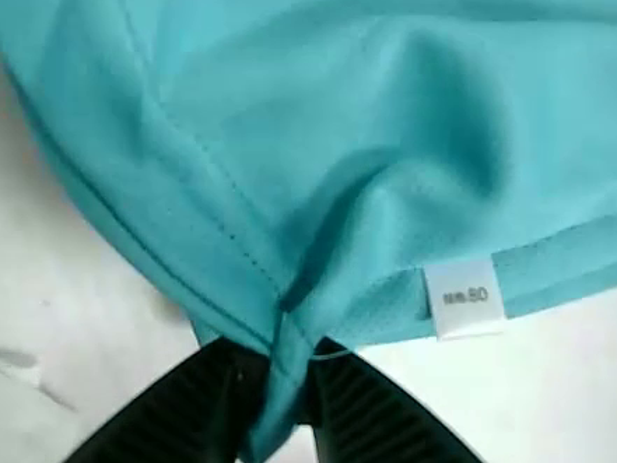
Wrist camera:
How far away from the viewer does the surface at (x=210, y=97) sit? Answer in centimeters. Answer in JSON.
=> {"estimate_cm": 13.5}
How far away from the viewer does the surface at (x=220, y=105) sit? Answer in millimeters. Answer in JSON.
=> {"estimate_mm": 135}
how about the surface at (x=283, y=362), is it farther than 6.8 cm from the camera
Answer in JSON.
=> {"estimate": true}
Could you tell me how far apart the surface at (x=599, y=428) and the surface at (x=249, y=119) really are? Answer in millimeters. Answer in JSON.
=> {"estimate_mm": 150}
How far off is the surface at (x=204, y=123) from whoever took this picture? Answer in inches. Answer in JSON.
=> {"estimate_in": 5.3}
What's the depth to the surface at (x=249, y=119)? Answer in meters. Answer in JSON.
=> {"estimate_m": 0.137}
